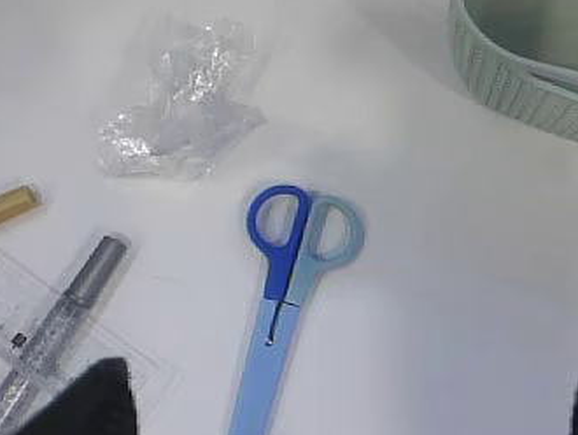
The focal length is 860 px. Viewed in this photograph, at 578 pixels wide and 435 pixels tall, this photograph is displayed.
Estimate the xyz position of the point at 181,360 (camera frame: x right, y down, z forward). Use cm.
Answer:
(-4.9, 6.5, 40.2)

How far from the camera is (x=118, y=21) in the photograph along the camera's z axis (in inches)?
17.53

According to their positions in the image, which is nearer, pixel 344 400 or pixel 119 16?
pixel 344 400

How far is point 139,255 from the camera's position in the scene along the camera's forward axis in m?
0.415

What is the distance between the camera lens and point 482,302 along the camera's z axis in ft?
1.306

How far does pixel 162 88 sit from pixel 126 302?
4.22 inches

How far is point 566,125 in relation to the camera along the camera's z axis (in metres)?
0.385

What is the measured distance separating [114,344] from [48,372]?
0.030m

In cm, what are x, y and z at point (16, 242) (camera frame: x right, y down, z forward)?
(-12.8, 1.2, 42.0)

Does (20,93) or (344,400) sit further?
(20,93)

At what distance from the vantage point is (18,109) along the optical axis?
43.7cm

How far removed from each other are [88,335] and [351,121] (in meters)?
0.160

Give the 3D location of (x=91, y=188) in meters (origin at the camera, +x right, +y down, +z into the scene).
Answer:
(-0.094, -0.014, 0.424)

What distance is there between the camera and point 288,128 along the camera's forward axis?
0.425 meters

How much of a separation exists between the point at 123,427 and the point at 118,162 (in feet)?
1.065

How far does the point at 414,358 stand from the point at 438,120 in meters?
0.117

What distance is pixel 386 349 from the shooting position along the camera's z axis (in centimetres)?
39.6

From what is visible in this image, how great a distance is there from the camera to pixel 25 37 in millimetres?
447

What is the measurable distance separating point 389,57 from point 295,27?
2.00 inches

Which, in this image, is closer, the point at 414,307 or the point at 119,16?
the point at 414,307

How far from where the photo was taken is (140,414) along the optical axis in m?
0.398
